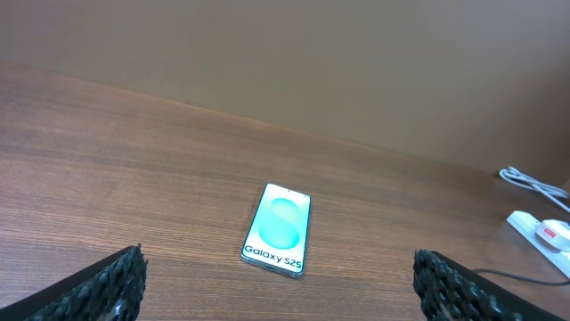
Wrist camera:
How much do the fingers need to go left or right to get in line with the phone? 0.013 m left
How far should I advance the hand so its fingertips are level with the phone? about 0.173 m
